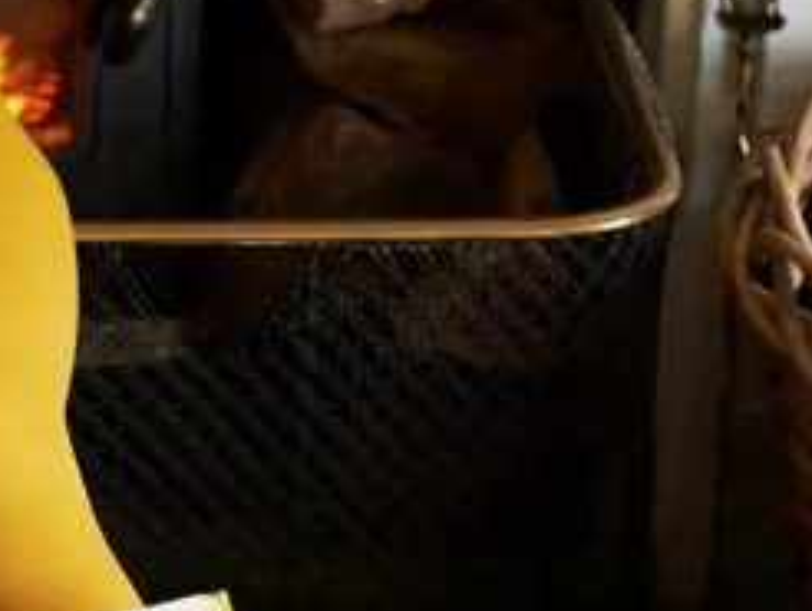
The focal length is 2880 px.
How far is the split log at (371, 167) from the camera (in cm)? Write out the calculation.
Opposite edges: (230, 193), (486, 193)
Actual span ≈ 18.1 cm
Apparent span = 486 - 230 = 256 px
Depth = focal length * actual span / apparent span = 2880 * 18.1 / 256 = 203.6 cm
